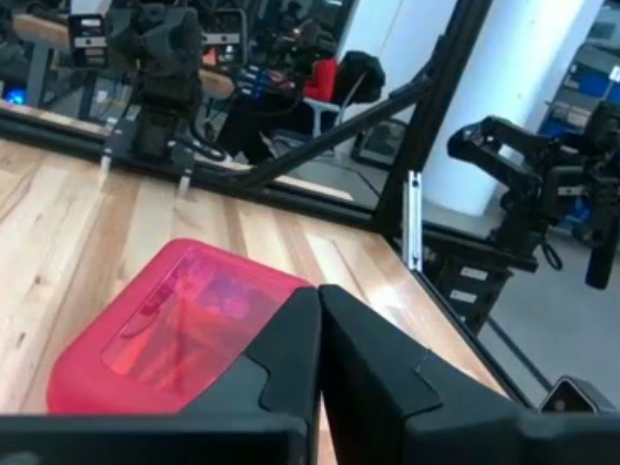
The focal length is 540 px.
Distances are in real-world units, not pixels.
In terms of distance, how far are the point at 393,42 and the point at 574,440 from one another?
4255 mm

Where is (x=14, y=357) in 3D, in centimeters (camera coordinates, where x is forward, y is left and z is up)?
(32.6, 18.7, -7.9)

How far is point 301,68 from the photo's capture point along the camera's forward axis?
8.225ft

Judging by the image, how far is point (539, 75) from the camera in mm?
4436

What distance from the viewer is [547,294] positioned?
3.671 metres

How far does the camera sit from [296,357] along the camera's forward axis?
0.074m

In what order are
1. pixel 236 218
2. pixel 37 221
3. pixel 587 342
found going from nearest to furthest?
pixel 37 221 → pixel 236 218 → pixel 587 342

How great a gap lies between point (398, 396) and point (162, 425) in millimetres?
36

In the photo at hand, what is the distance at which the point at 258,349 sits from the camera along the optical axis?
77mm

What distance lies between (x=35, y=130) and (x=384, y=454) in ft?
2.469

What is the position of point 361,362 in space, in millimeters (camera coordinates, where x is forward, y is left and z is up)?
(74, -7, -18)

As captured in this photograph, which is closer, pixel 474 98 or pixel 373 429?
pixel 373 429

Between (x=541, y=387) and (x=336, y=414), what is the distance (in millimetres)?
2752

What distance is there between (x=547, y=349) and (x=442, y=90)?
2464 mm

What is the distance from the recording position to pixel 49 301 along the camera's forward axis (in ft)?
1.288

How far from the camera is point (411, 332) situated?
0.560 meters

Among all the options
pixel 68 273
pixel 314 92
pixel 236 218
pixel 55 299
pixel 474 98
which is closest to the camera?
pixel 55 299

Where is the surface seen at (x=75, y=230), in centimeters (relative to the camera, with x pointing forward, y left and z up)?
(51.0, 23.0, 0.2)

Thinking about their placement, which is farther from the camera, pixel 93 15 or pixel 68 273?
pixel 93 15

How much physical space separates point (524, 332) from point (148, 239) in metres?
2.799

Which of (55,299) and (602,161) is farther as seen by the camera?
(602,161)

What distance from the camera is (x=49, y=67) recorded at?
78.27 inches

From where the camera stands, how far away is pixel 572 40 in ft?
14.346
